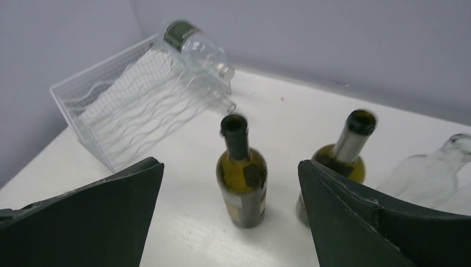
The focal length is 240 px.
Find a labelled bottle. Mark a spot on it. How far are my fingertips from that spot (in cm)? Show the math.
Where the fingertips would meet: at (229, 162), depth ≈ 14.9 cm
Labelled bottle: at (241, 167), depth ≈ 31.0 cm
Ahead = object depth - fingertip depth = 31.0 - 14.9 = 16.1 cm
Right of the fingertips ≈ 1.2 cm
Down from the fingertips ≈ 2.6 cm
Total distance = sqrt(ahead^2 + right^2 + down^2) = sqrt(16.1^2 + 1.2^2 + 2.6^2) = 16.4 cm
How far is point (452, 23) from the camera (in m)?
0.463
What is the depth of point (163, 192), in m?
0.536
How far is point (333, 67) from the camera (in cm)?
65.4
